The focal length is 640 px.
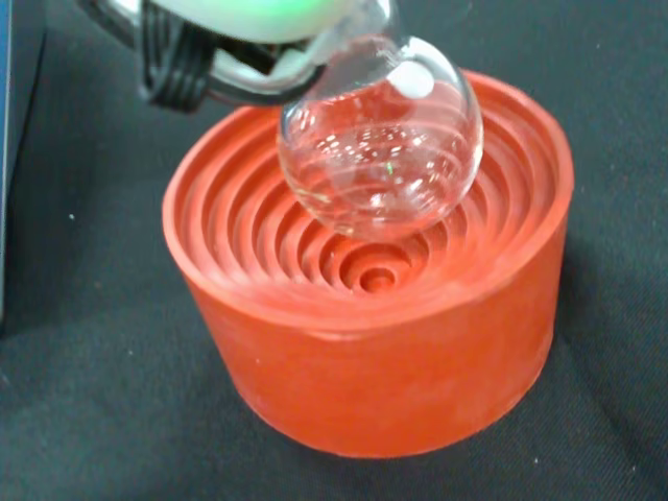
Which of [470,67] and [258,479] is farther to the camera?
[470,67]

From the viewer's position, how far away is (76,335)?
0.640 feet

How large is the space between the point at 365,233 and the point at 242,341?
38mm

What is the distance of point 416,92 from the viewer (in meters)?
0.14

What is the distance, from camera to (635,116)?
230 mm

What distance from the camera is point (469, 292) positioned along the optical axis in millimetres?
120

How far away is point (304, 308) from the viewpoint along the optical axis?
0.14 m

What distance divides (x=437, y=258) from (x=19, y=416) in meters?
0.12

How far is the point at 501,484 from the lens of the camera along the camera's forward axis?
0.14 m

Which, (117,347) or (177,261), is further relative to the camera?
(117,347)

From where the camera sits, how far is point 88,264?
0.716ft

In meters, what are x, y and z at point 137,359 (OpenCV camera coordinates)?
(-0.058, 0.031, 0.185)

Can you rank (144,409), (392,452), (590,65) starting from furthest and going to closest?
(590,65), (144,409), (392,452)

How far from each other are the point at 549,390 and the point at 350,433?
0.05 m

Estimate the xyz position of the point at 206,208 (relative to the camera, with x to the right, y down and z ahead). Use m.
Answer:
(-0.032, -0.011, 0.158)

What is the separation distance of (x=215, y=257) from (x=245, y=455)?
0.05 meters

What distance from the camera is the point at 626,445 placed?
0.477ft

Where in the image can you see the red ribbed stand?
(376,302)
